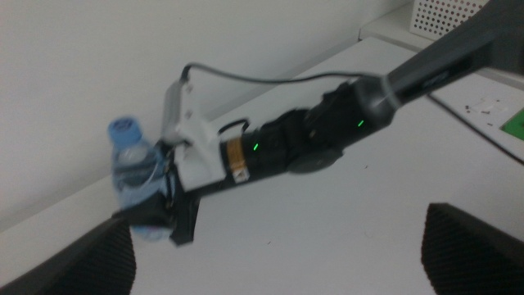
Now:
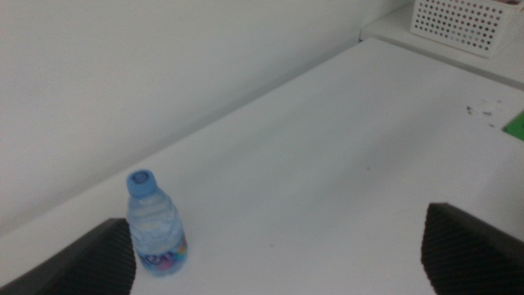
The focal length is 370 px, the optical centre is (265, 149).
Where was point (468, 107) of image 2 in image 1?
[467, 106]
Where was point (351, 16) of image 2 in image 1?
[350, 15]
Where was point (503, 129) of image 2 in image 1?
[501, 128]
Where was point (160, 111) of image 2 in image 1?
[159, 109]
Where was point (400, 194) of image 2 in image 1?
[398, 192]
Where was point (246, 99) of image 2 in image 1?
[244, 97]
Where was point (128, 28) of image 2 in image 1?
[126, 25]
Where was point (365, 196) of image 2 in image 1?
[363, 194]
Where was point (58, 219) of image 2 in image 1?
[55, 215]
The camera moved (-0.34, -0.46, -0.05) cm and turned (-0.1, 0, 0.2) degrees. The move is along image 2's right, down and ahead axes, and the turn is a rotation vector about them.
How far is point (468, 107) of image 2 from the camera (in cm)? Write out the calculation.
Same point in image 1: (467, 106)
Lens distortion: small
With the camera's turn undone = (467, 106) rotated by (0.1, 0, -0.2) degrees = (467, 105)
Shift in y = 105 - 107 = -2 px, too small to triangulate
Depth by eye ≈ 77.2 cm
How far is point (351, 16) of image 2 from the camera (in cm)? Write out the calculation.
Same point in image 1: (350, 15)
Lens distortion: small
With the camera's turn undone = (350, 15) rotated by (0.1, 0, -0.2) degrees = (350, 14)
Shift in y = 14 - 16 = -2 px, too small to triangulate
Depth by eye ≈ 98.7 cm
